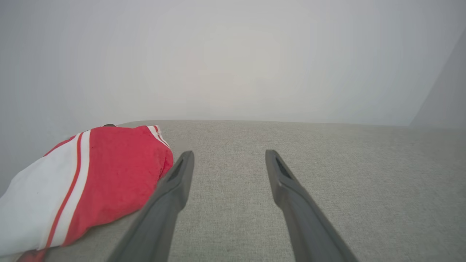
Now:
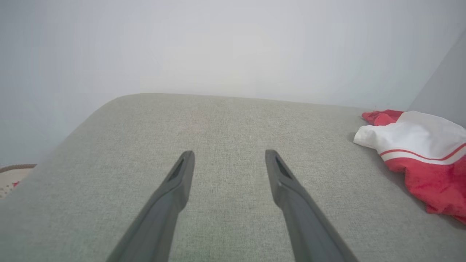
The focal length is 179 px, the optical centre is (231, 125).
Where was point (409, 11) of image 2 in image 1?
[400, 25]
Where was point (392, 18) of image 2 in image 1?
[383, 33]
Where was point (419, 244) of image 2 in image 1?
out of view
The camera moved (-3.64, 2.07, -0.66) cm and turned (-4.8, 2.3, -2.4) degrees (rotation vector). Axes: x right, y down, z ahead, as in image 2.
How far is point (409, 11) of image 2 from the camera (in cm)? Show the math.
Same point in image 1: (400, 25)
Lens distortion: too large to triangulate
Estimated depth: about 43.4 cm
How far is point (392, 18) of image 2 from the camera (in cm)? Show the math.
Same point in image 1: (383, 33)
Lens distortion: too large to triangulate
Estimated depth: about 44.4 cm
